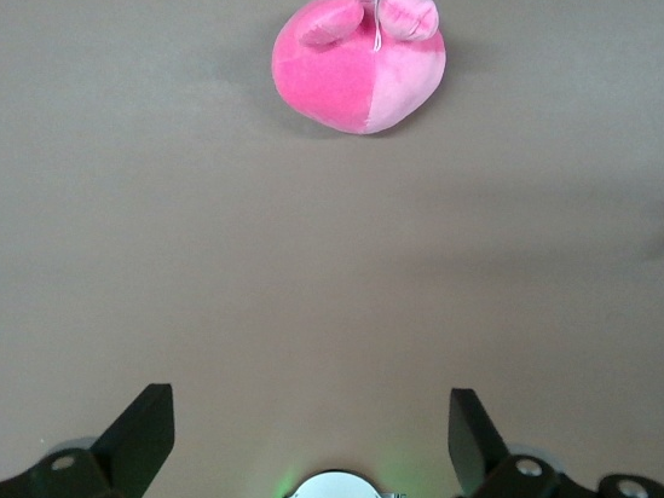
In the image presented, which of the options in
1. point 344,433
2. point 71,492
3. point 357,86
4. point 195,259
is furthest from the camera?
point 344,433

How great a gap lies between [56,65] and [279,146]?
297 millimetres

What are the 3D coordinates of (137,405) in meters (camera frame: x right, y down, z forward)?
(-0.057, 0.046, 0.137)

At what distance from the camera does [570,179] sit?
0.58 meters

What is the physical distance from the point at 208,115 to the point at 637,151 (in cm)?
53.7

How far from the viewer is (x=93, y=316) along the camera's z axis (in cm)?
66.9

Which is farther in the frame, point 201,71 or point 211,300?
point 211,300

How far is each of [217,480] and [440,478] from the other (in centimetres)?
34.2

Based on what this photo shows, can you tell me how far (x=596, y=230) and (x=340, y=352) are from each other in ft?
1.24

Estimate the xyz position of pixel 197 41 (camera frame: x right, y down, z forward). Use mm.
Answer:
(-163, -253, 567)

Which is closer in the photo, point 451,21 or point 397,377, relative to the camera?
point 451,21

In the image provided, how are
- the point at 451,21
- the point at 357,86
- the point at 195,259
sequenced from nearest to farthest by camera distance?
1. the point at 357,86
2. the point at 451,21
3. the point at 195,259

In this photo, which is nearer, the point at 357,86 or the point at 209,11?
the point at 357,86

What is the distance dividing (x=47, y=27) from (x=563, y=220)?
0.69 metres

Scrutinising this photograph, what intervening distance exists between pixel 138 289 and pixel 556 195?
1.877 ft

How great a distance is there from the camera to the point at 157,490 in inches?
29.15

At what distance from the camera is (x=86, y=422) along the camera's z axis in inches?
28.17

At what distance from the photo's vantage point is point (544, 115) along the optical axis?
564mm

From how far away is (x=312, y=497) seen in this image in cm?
71.5

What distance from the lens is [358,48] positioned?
42.7 cm

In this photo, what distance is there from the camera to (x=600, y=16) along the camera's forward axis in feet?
1.75

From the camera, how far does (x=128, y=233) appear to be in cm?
63.5

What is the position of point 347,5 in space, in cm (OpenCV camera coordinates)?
(1.3, -20.6, 39.1)
